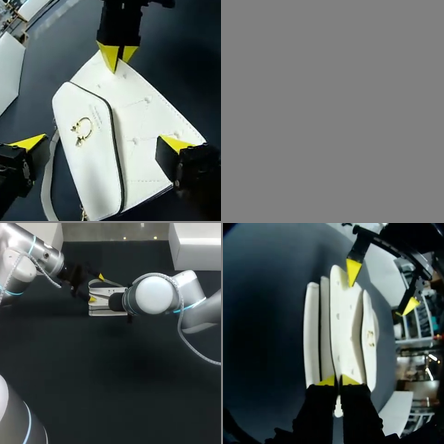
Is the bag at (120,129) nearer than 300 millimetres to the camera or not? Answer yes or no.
yes
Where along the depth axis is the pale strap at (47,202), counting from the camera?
224 millimetres, roughly.
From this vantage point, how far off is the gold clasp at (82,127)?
That's 188 millimetres.
